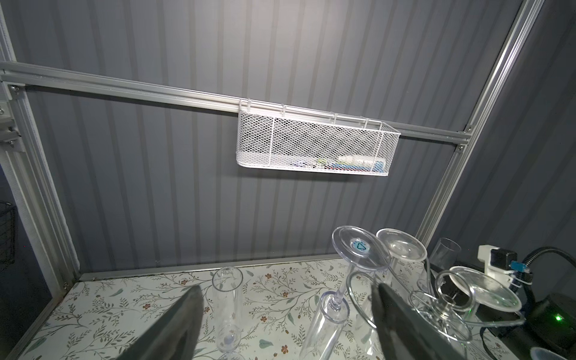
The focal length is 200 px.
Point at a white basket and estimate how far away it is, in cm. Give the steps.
Location: (280, 143)
Endpoints: (314, 171), (319, 119)
Size in the image = sqrt((319 - 314)^2 + (171 - 119)^2) = 52 px
True size ≈ 11.0 cm
Depth = focal length * true size / size in the image = 200 * 11.0 / 52 = 42.3 cm
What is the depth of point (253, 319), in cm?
50.5
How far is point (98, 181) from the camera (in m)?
0.49
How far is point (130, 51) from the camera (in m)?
0.41
